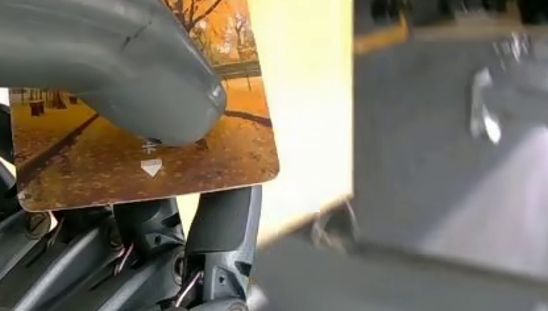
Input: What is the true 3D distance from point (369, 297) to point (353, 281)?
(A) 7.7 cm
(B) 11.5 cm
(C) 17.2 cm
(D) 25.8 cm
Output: A
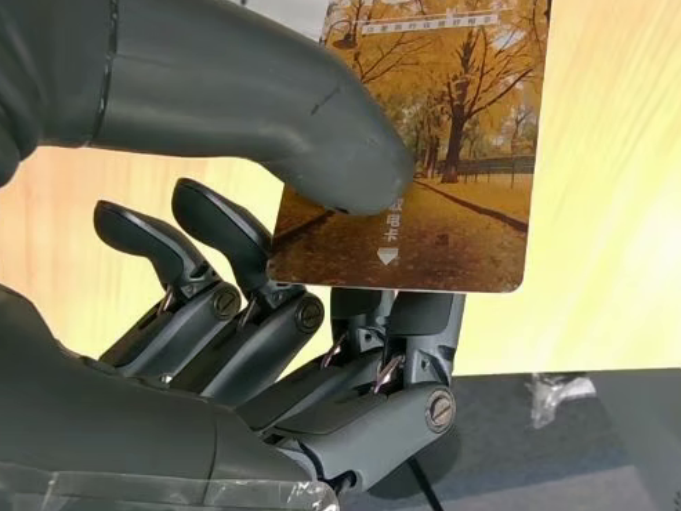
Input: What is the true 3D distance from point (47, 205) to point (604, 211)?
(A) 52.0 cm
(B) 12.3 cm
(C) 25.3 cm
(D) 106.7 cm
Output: C
